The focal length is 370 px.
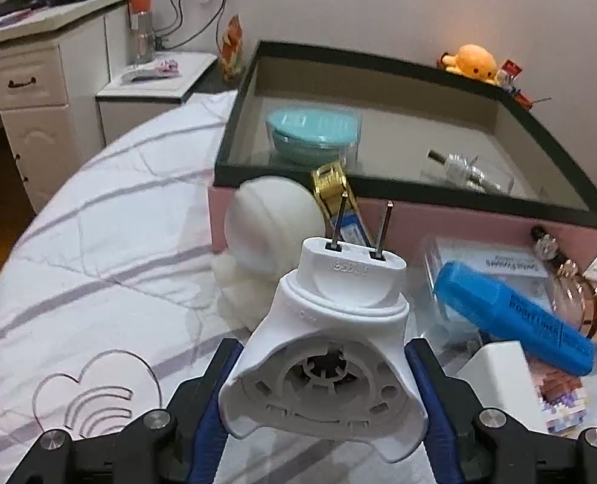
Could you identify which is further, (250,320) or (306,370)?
(250,320)

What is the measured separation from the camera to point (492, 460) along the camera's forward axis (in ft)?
0.200

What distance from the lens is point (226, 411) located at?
0.088 m

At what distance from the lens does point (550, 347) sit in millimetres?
144

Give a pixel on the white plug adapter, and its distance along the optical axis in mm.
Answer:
(330, 337), 90 mm

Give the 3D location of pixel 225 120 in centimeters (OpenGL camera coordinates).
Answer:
(-6.7, 10.9, -31.9)

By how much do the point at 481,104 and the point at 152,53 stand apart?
1.183 m

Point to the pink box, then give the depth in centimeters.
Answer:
(559, 150), 26.7 centimeters

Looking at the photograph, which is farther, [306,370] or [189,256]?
[189,256]

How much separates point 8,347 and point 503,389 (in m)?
0.238

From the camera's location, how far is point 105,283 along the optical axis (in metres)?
0.182

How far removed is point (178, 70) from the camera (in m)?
1.059

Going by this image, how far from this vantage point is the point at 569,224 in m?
0.199

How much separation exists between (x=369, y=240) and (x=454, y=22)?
1.303m

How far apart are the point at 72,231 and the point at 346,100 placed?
0.292 meters

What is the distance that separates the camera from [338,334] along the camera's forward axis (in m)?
0.089

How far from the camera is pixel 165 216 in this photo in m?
0.224

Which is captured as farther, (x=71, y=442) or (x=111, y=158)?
(x=111, y=158)

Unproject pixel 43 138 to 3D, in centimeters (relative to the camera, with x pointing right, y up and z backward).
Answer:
(-77.4, 31.6, -90.2)
